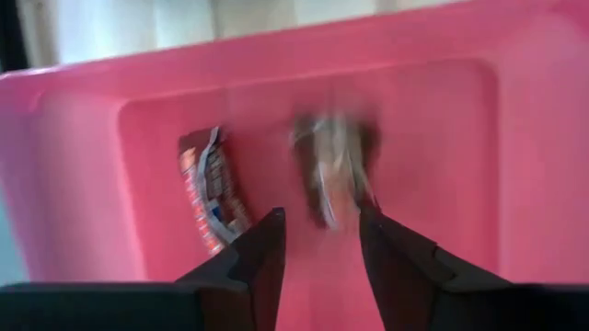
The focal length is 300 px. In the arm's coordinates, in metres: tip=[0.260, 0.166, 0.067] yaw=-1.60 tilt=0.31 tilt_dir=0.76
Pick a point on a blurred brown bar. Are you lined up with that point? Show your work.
Blurred brown bar: at (333, 170)
Going straight down, the gripper lands at: (340, 185)
Offset right in the image: about -0.003 m
Offset up in the image: about 0.009 m
Image right, in the arm's axes = (cos(yaw), sin(yaw)) = (cos(-1.60), sin(-1.60)) = (-0.029, -1.000)
Image up, in the arm's axes = (-sin(yaw), cos(yaw)) = (1.000, -0.029)
Move = offset right * image right + offset up * image up = -0.003 * (-0.029, -1.000) + 0.009 * (1.000, -0.029) = (0.009, 0.003) m
New position = tip + move = (0.260, 0.166) + (0.009, 0.003) = (0.269, 0.169) m
Length of the move = sqrt(0.009^2 + 0.003^2) = 0.009 m
Lined up (within 0.02 m)? 0.009 < 0.02, so yes
